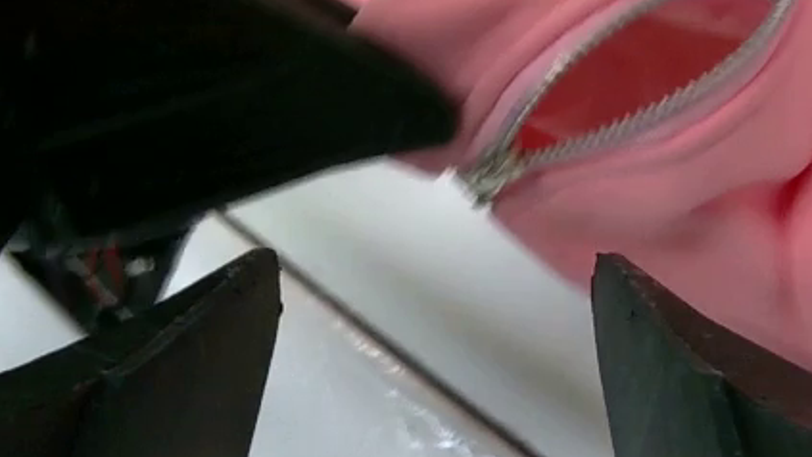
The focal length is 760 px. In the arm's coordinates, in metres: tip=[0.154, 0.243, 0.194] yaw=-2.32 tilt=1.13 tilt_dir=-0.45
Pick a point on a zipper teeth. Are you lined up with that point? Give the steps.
Zipper teeth: at (498, 164)
Spot straight below the gripper: (693, 287)
Error right in the picture ~ 0.005 m (measured parallel to the ground, though from here the point appears left of the landing spot)
Error up in the picture ~ 0.024 m
Picture right, in the arm's axes = (cos(yaw), sin(yaw)) = (cos(-2.32), sin(-2.32)) = (-0.681, -0.732)
Picture up, in the arm's axes = (-sin(yaw), cos(yaw)) = (0.732, -0.681)
Move = error right * picture right + error up * picture up = 0.005 * (-0.681, -0.732) + 0.024 * (0.732, -0.681) = (0.014, -0.020) m
Goal = tip + move = (0.154, 0.243) + (0.014, -0.020) = (0.168, 0.223) m
Distance to move = sqrt(0.014**2 + (-0.020)**2) = 0.024 m
Lined up (within 0.02 m)? 0.024 >= 0.02, so no
